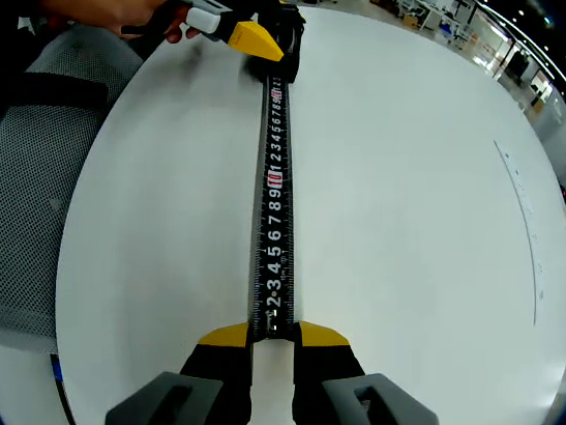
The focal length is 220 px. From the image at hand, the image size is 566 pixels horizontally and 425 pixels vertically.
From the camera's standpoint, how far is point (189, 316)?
0.131 metres

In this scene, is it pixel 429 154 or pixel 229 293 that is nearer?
pixel 229 293

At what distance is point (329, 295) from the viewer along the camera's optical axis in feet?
0.460

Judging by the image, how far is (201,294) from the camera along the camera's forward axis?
137mm

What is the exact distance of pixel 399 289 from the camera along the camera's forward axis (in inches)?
5.59

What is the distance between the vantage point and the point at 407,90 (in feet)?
0.748

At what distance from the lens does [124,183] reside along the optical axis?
0.165m

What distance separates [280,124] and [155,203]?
0.395 ft

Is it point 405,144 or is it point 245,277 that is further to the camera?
point 405,144

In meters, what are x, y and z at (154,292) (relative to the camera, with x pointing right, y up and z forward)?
(-0.095, -0.060, 0.134)

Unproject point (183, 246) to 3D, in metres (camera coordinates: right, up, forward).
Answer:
(-0.073, -0.025, 0.148)

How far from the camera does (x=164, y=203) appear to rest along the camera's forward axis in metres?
0.159

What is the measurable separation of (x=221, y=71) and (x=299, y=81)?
0.323 ft

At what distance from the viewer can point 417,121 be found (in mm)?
206

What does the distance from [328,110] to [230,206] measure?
136 millimetres

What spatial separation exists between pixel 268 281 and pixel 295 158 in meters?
0.105

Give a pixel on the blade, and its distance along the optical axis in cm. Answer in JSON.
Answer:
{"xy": [273, 210], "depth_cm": 13.3}

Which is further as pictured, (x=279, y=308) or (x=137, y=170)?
(x=137, y=170)
